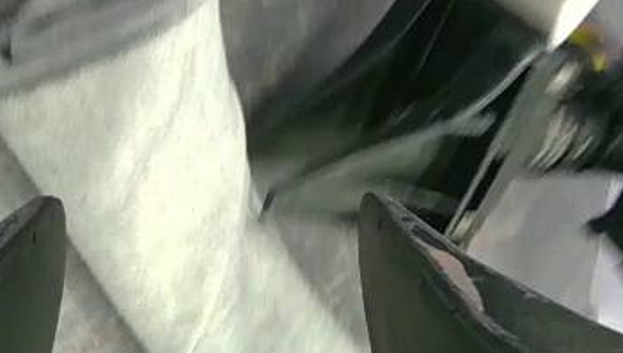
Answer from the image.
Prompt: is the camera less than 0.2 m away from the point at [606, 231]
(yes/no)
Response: no

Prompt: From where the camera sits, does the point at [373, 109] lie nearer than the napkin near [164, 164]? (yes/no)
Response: no

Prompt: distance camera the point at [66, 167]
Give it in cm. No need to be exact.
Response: around 24 cm

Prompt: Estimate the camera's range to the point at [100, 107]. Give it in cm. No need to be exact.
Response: around 23 cm

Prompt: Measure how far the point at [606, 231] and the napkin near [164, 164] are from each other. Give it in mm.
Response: around 235 mm

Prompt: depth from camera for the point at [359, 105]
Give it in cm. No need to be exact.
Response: around 35 cm

